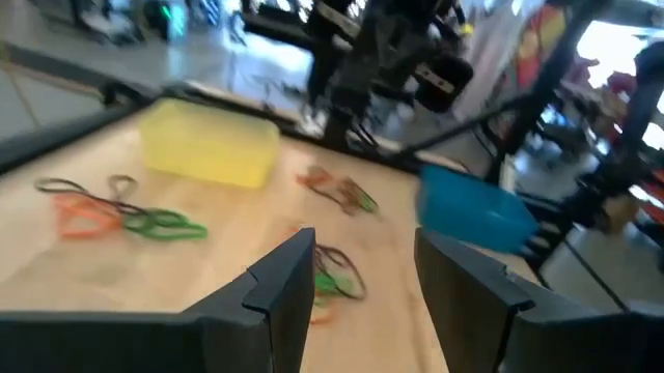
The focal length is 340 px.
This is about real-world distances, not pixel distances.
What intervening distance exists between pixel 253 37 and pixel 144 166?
3.019 feet

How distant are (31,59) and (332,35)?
3.467 m

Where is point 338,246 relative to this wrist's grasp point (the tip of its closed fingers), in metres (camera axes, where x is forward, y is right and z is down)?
(0.345, -0.005, 0.057)

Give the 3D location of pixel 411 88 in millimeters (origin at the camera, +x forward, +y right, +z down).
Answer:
(396, 90, -120)

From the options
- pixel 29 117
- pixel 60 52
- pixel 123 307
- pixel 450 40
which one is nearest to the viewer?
pixel 123 307

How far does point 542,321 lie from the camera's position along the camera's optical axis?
5.3 cm

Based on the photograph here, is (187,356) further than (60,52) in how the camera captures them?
No

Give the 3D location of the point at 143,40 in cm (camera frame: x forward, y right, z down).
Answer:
(401.1, -230.2, -179.8)

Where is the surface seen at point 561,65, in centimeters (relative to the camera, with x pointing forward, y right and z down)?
(60.4, 41.2, -22.6)

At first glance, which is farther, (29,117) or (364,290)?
(29,117)

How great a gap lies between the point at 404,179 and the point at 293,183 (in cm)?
26.2

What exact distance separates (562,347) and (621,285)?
290.5cm

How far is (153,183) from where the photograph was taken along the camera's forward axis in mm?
451

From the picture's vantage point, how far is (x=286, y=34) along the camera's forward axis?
1203 mm

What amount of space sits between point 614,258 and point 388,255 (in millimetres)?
2929

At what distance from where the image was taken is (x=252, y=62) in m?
4.386

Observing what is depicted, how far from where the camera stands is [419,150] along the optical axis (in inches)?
29.96

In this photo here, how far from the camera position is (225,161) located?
1.576ft

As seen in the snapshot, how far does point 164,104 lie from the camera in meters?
0.521

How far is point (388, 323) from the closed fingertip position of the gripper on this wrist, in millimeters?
287

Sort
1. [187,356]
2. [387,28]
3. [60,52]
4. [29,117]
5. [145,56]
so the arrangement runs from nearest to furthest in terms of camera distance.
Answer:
[187,356], [387,28], [29,117], [60,52], [145,56]

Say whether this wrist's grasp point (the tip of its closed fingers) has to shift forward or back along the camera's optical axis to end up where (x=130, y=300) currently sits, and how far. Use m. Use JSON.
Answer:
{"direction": "forward", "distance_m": 0.188}

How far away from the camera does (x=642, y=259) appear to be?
8.679 ft

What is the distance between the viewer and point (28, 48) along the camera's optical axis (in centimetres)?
284.2

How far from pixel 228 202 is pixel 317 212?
0.425ft

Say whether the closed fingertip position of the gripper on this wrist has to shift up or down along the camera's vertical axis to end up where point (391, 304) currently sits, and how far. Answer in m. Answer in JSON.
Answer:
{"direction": "down", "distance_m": 0.114}

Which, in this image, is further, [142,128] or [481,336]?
[142,128]
